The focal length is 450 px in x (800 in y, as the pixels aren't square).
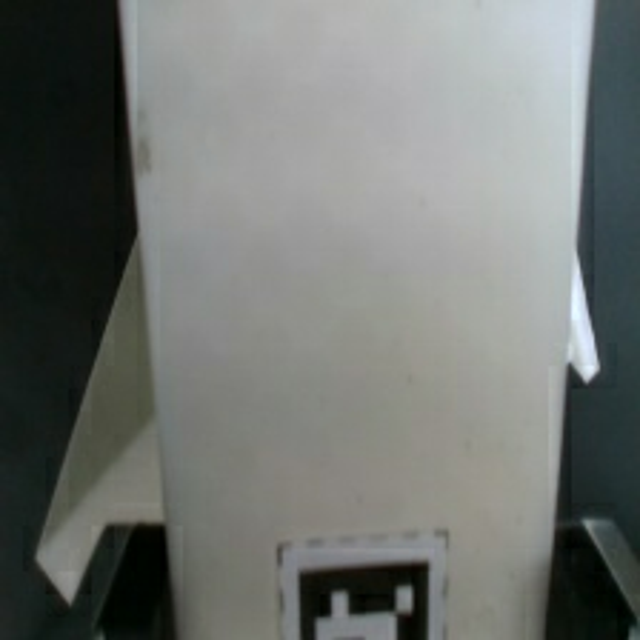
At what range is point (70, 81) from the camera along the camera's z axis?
19.8cm

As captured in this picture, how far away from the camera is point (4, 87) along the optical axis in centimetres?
19.5

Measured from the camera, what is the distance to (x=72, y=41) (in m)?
0.20

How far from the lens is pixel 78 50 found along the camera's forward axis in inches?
7.74
